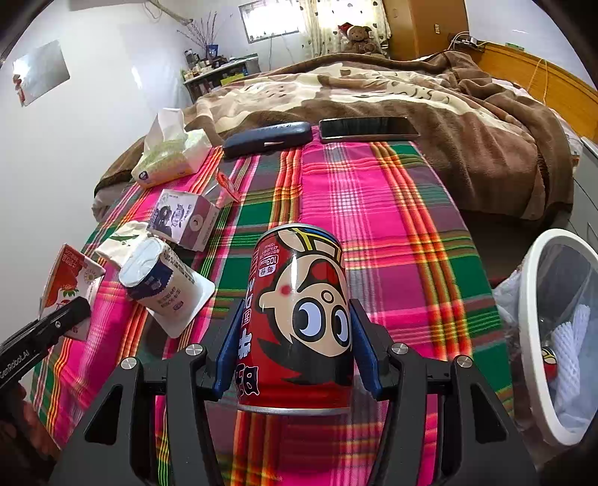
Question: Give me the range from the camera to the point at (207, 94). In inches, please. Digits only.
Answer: 40.9

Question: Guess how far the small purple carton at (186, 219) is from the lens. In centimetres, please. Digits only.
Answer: 19.4

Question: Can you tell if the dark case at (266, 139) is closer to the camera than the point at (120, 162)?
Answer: Yes

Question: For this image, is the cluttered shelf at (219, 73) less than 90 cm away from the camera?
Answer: No

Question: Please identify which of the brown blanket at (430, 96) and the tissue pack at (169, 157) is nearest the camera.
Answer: tissue pack

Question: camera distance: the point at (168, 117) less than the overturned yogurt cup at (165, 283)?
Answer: No

